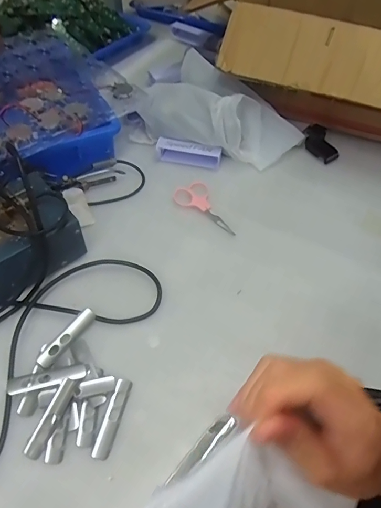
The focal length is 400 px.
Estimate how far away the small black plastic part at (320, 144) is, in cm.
65.2
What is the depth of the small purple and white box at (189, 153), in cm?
63.2
